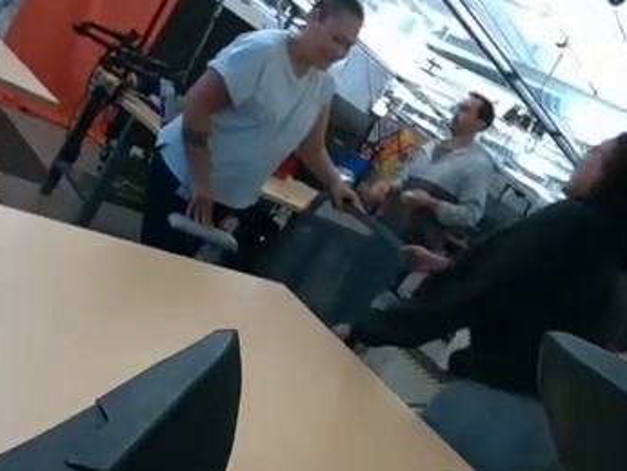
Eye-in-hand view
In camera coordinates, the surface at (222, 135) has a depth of 1.94 m.
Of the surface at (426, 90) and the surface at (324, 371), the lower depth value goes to the surface at (324, 371).
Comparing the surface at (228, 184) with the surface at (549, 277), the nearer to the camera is the surface at (549, 277).
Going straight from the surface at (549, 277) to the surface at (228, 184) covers 1.17 m.
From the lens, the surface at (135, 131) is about 3.33 m away.
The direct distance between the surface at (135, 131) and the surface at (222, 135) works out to 1.58 m.
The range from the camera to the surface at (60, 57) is 4.09 m.
